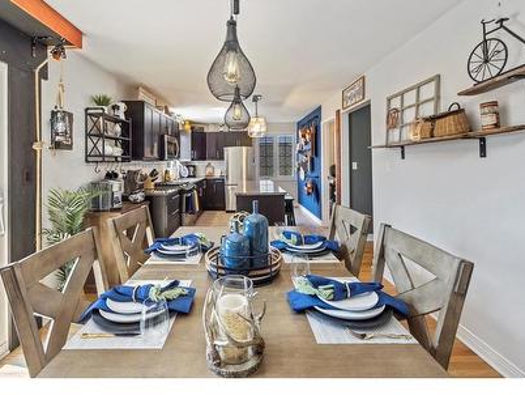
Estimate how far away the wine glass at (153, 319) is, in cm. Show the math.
Edge pixels: (155, 300), (155, 345)
Physical size ≈ 12.5 cm
Apparent size = 345 − 300 = 45 px
Focal length ≈ 310 px
Distance = focal length × physical size / apparent size = 310 × 12.5 / 45 = 86.1 cm
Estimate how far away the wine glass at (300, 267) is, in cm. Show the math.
Edge pixels: (295, 255), (295, 278)
Physical size ≈ 9.7 cm
Apparent size = 278 − 255 = 23 px
Distance = focal length × physical size / apparent size = 310 × 9.7 / 23 = 130.7 cm
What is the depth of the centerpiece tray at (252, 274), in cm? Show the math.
Edge pixels: (205, 265), (281, 266)
Physical size ≈ 31.7 cm
Apparent size = √((281 − 205)² + (266 − 265)²) = 76 px
Distance = focal length × physical size / apparent size = 310 × 31.7 / 76 = 129.3 cm
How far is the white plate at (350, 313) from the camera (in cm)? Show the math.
Edge pixels: (314, 309), (385, 308)
Physical size ≈ 21.4 cm
Apparent size = √((385 − 314)² + (309 − 308)²) = 71 px
Distance = focal length × physical size / apparent size = 310 × 21.4 / 71 = 93.4 cm
